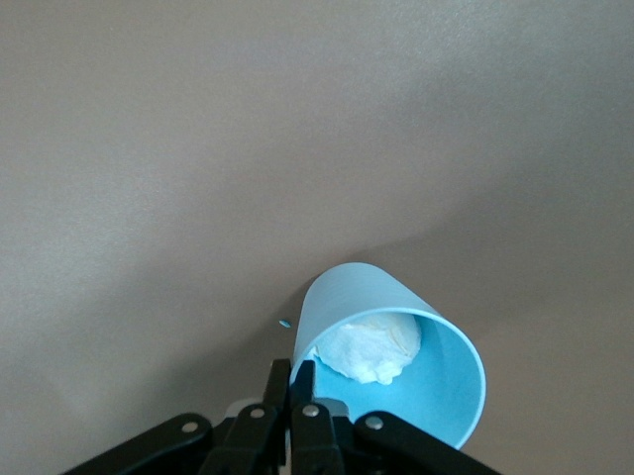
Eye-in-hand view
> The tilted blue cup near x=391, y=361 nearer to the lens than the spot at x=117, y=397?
yes
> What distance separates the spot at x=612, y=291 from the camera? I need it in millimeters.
231 mm
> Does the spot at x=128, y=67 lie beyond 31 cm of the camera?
no
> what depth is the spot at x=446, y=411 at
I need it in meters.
0.164 m
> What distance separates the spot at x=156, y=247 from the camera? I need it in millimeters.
231 mm
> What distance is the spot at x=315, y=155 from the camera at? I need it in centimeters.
21.8 cm
